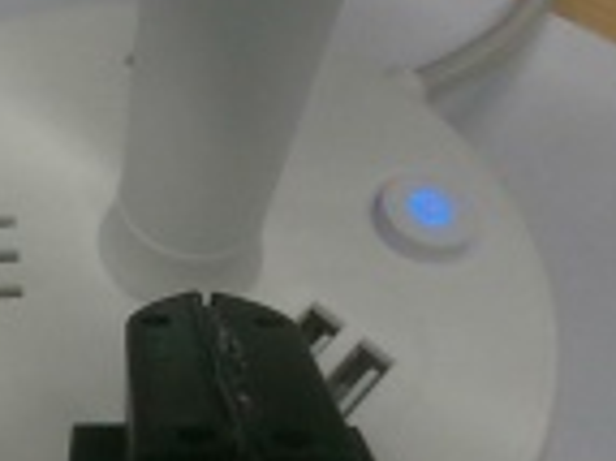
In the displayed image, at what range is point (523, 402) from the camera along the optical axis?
138 mm

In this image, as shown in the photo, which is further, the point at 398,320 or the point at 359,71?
the point at 359,71

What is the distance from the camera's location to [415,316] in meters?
0.142

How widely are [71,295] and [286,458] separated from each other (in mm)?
62

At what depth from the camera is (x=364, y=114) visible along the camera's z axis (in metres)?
0.169

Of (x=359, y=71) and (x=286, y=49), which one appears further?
(x=359, y=71)

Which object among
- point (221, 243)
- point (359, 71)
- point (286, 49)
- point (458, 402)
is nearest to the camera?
point (286, 49)

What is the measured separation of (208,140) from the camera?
0.101 meters

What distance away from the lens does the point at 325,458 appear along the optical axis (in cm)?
7.7

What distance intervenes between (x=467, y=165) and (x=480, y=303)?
29 mm

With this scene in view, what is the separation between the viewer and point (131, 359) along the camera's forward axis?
91 mm

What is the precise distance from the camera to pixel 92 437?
0.088 metres

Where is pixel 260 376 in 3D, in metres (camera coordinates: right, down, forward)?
(-0.005, 0.014, 0.090)

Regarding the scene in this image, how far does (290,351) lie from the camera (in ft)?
0.313

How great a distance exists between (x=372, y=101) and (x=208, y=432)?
0.102 metres

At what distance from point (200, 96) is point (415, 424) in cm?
6.2

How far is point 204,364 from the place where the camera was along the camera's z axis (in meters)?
0.091

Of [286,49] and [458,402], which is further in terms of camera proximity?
[458,402]

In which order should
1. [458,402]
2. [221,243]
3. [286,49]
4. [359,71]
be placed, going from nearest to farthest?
[286,49] → [221,243] → [458,402] → [359,71]

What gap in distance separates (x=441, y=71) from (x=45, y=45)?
0.292 ft

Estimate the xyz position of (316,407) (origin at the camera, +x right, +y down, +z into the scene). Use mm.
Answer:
(1, 16, 85)

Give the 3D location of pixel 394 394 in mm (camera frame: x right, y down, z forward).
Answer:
(11, 23, 133)

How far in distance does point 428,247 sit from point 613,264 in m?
0.071
